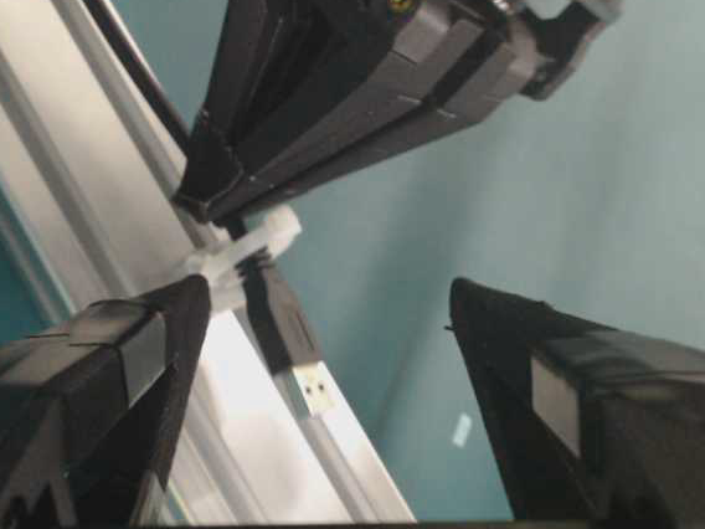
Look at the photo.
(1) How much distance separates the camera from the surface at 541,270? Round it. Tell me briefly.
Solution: Approximately 13 inches.
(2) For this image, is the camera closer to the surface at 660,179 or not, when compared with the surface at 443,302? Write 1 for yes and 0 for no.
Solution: 0
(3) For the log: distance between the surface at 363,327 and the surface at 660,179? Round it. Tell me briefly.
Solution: It comes to 8 inches.
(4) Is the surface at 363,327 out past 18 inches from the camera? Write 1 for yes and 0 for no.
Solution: 0
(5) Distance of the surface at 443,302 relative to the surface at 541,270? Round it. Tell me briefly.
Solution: It's about 2 inches.
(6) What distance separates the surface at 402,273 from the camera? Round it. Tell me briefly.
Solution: The surface at 402,273 sits about 12 inches away.
